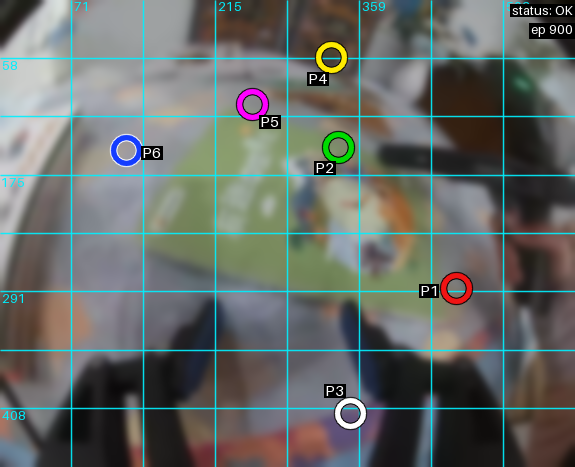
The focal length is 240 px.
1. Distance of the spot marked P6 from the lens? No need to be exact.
Approx. 16 centimeters
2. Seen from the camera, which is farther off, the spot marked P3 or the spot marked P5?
The spot marked P5
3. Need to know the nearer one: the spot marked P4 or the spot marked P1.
The spot marked P1
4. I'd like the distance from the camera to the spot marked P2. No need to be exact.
Approx. 24 centimeters
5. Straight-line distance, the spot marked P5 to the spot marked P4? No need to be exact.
Approx. 37 centimeters
